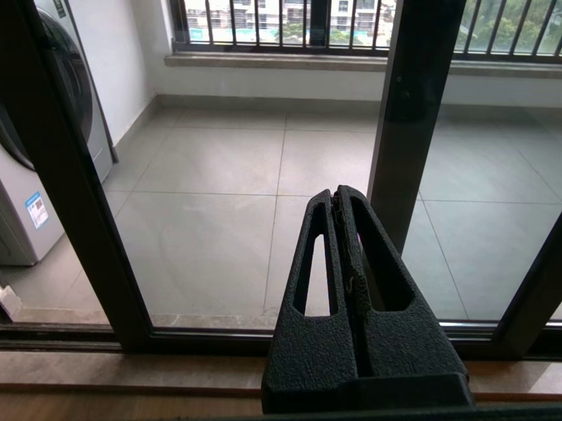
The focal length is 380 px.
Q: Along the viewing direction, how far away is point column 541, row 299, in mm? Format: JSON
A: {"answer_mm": 765}
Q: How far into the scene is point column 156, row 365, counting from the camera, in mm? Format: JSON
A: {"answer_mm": 925}
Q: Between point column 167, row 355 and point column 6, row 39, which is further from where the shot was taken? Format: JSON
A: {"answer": "point column 167, row 355"}
